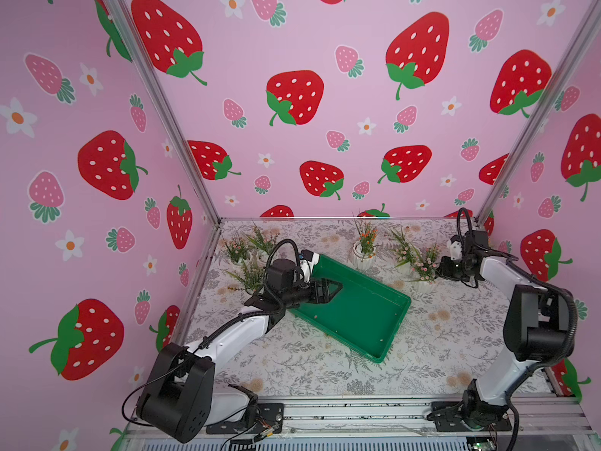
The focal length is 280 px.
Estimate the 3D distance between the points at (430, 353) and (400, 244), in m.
0.384
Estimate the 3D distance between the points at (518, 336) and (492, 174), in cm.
80.1
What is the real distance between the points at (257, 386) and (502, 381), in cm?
63.3
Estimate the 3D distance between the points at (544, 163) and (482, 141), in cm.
20.7
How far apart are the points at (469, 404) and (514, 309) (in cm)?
30.9
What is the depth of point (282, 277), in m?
0.658
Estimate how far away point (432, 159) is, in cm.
105.2
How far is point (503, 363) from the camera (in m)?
0.576
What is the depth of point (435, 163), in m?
1.071
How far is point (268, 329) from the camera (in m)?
0.627
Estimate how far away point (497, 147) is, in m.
1.016
